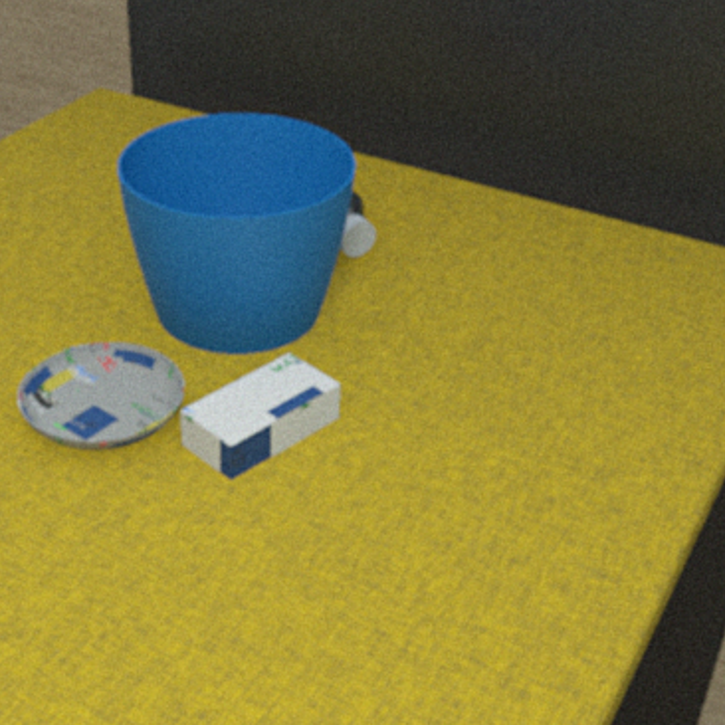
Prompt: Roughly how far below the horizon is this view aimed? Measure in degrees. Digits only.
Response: 35

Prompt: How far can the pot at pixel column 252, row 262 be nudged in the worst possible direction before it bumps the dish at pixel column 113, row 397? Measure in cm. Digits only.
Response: 3.5

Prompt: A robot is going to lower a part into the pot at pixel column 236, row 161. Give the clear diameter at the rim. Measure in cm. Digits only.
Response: 16.2

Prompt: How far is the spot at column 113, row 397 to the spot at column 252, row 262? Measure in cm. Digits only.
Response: 12.9

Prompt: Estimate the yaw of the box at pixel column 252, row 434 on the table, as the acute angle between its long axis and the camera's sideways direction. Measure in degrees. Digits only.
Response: 46

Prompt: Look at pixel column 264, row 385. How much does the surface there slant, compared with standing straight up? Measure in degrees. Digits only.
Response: 90

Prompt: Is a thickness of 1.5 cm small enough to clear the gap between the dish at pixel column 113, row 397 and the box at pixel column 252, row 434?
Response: no

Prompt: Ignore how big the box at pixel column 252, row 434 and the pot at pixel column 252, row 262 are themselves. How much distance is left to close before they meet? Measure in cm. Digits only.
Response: 3.7

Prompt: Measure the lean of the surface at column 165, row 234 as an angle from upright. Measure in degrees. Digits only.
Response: 6

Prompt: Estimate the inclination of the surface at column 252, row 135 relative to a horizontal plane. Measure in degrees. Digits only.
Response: 85

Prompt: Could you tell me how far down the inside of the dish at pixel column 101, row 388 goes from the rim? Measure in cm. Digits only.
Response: 1.6

